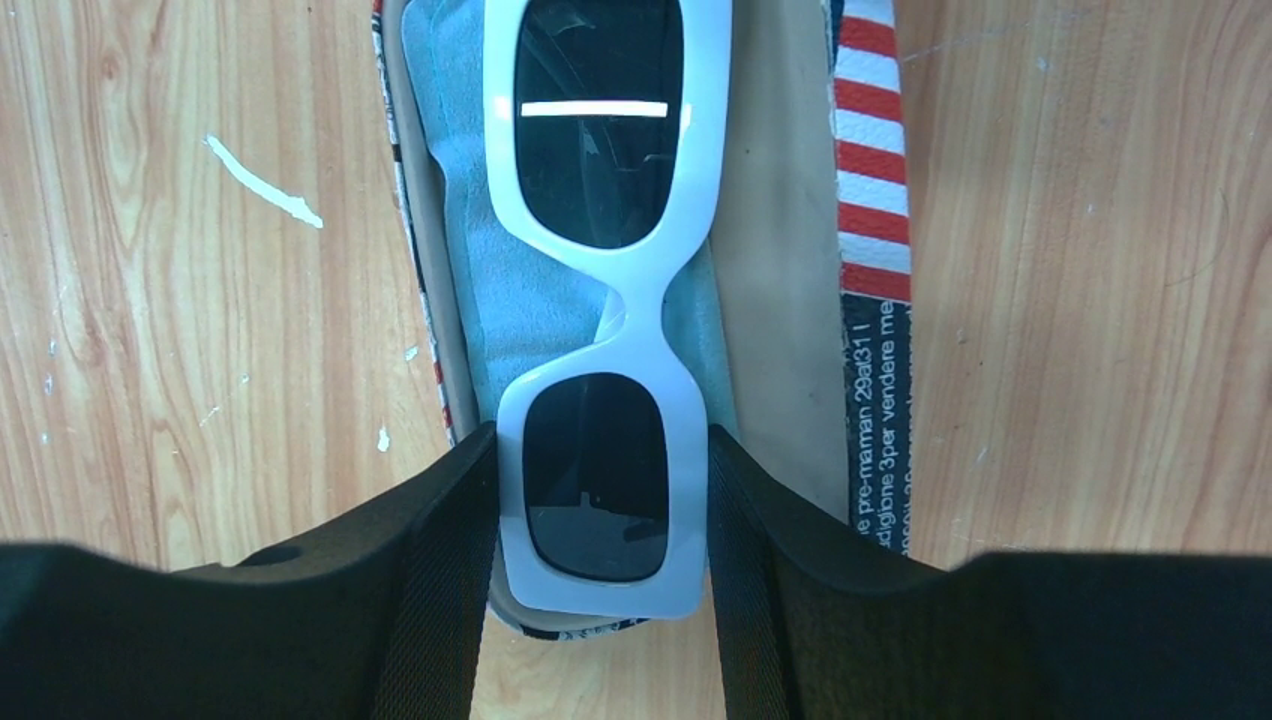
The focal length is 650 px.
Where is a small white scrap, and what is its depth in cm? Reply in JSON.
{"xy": [293, 203], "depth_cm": 16.2}
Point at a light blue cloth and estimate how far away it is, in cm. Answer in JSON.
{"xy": [531, 303], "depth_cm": 13.4}
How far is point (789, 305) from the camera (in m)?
0.12
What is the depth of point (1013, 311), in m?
0.16
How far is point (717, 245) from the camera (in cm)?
12.6
